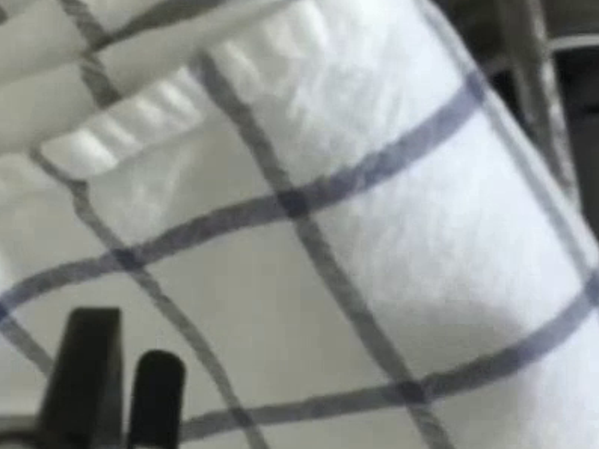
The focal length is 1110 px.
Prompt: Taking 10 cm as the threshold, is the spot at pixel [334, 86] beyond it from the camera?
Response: Yep.

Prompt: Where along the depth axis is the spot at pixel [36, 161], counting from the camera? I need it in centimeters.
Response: 20.2 cm.

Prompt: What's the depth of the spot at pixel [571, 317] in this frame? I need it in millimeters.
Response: 198 mm.

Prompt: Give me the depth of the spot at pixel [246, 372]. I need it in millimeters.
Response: 223 mm.

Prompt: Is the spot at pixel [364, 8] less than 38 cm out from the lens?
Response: Yep.

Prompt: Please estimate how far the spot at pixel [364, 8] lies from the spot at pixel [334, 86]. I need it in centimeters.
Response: 1.3 cm.

